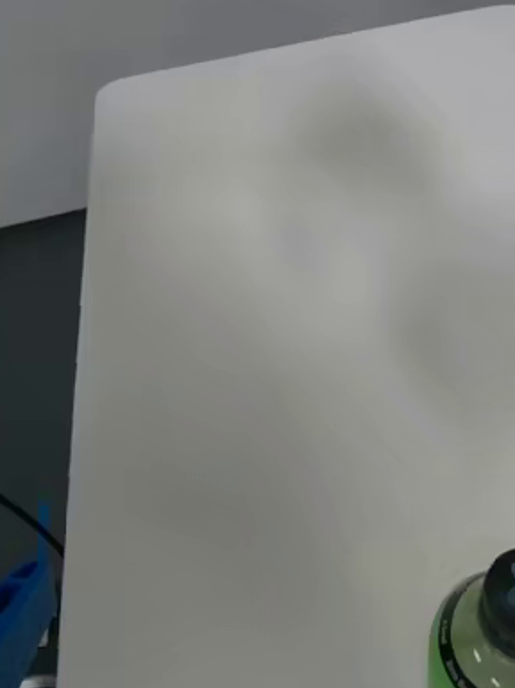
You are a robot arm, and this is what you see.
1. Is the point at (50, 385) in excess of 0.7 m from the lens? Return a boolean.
true
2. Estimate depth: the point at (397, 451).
around 0.49 m
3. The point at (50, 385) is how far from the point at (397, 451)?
around 1.34 m
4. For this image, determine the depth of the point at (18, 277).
around 1.99 m
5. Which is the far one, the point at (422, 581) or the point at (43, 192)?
the point at (43, 192)
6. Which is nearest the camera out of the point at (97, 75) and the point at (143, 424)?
the point at (143, 424)
